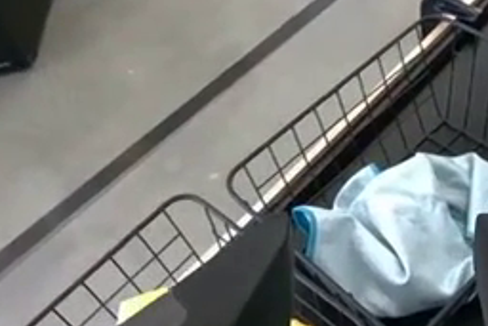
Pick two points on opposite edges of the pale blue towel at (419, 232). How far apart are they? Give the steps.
Physical span ~ 13.1 cm
Endpoints: (385, 170), (454, 293)
Apparent span = sqrt((454 - 385)**2 + (293 - 170)**2) = 141 px
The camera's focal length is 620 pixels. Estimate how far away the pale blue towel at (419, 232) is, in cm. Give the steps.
Distance = focal length * physical span / apparent span = 620 * 13.1 / 141 = 57.6 cm
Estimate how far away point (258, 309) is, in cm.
7.6
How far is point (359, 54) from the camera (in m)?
2.076
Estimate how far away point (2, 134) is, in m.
2.084
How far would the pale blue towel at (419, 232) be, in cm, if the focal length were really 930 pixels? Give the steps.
Distance = focal length * physical span / apparent span = 930 * 13.1 / 141 = 86.4 cm
